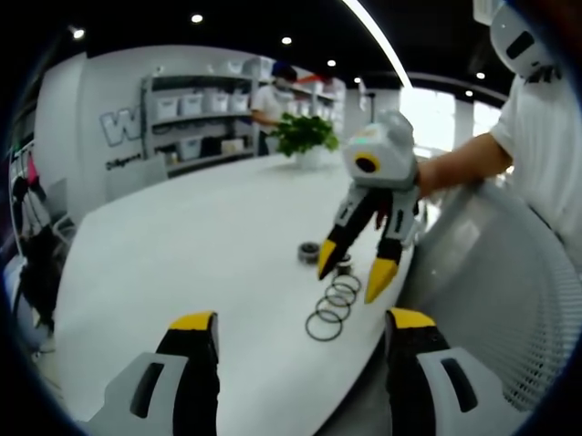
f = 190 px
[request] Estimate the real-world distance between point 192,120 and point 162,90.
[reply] 0.68 m.
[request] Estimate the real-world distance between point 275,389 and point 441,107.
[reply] 5.60 m.
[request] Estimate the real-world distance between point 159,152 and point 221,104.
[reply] 0.99 m.
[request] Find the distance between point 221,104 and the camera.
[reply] 1.97 m.
